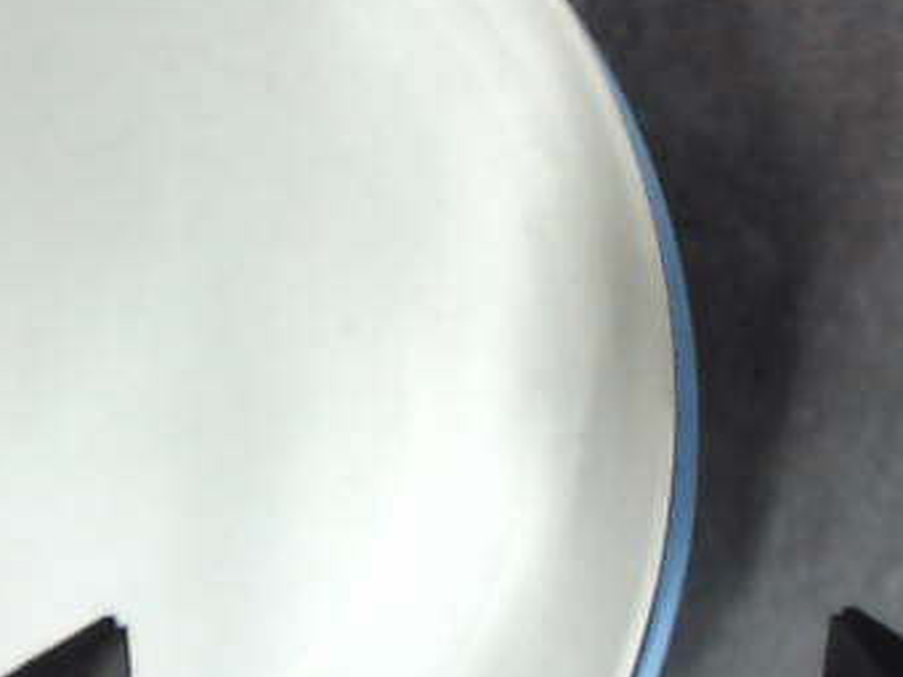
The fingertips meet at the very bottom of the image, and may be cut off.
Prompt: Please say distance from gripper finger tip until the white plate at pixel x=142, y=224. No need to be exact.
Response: That's about 12 cm.

